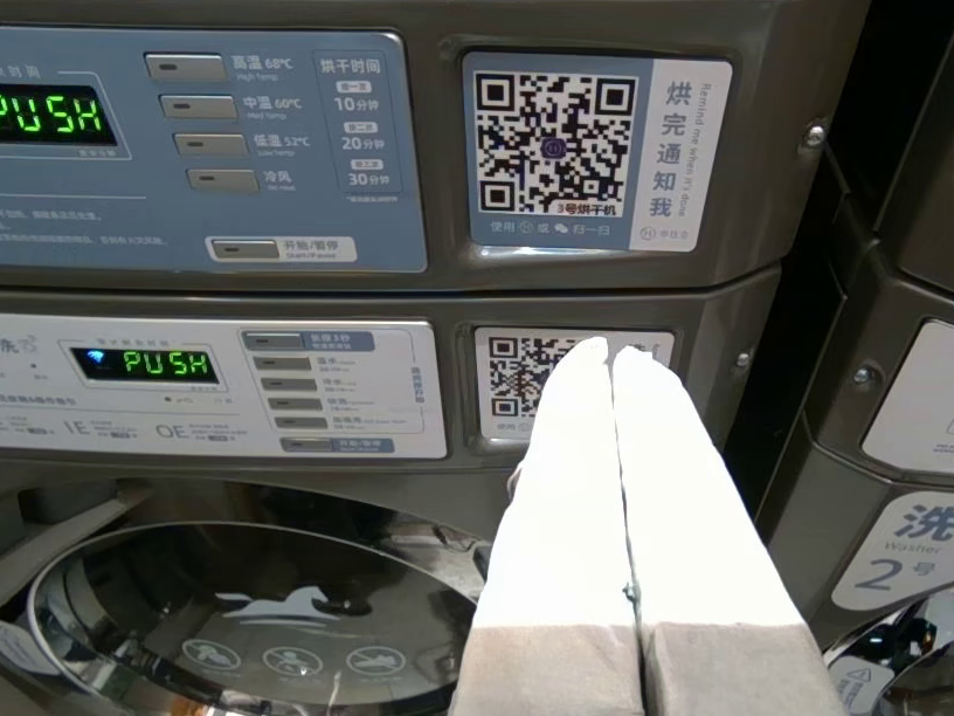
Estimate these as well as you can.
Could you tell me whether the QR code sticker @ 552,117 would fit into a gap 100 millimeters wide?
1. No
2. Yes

2

